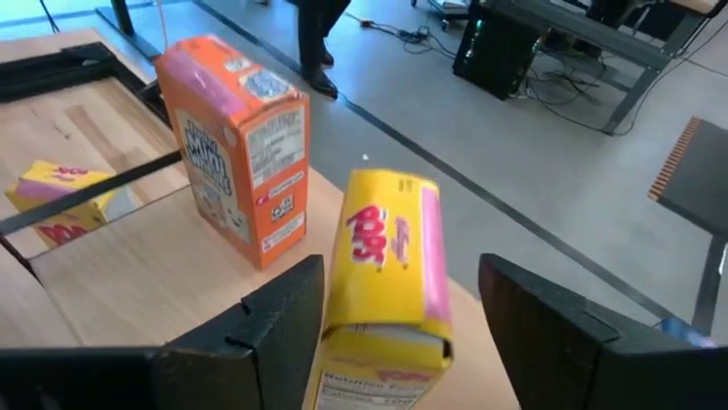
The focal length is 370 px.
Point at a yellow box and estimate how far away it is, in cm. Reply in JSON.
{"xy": [385, 349], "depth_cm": 10.4}
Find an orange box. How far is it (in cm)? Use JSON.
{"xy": [236, 108], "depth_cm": 16.7}
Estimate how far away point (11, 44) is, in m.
0.605
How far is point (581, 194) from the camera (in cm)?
204.5
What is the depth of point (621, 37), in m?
2.378
